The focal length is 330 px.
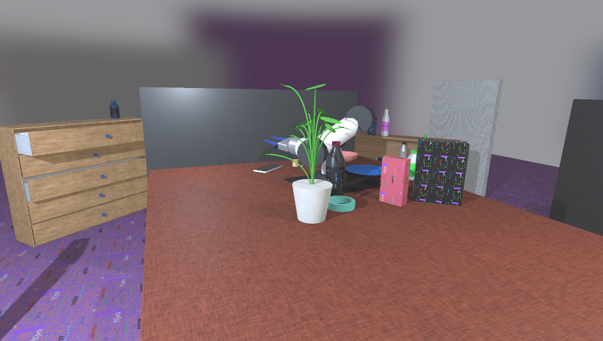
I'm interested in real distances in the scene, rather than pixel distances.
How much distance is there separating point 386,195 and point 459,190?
0.831 feet

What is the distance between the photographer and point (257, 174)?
1.557m

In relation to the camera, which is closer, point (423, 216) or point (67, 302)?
point (423, 216)

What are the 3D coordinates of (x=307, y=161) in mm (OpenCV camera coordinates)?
(23, -34, 1262)

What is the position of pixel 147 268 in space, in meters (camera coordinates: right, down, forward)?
(-0.341, 0.216, 0.734)

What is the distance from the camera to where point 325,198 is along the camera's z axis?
978 millimetres

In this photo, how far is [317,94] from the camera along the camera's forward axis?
6.374ft

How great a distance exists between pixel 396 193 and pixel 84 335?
139.3cm

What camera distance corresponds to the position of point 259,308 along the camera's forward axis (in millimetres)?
605

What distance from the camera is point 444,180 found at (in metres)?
1.171

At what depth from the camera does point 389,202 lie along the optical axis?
3.884 ft

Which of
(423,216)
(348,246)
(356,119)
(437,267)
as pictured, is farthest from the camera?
(356,119)

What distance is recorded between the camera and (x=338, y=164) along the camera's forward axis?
1.161m

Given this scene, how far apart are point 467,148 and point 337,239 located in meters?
0.584

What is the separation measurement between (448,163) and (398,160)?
0.182 meters

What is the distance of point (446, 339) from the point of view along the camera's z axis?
0.538 metres

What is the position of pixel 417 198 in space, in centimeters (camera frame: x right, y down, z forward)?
(42.5, 10.3, 121.2)

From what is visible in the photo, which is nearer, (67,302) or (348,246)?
(348,246)

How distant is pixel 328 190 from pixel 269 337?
1.665 ft

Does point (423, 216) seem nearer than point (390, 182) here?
Yes

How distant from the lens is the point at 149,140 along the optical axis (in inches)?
64.51

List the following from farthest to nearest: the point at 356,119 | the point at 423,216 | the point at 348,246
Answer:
the point at 356,119 → the point at 423,216 → the point at 348,246

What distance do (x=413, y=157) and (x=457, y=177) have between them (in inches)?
13.66
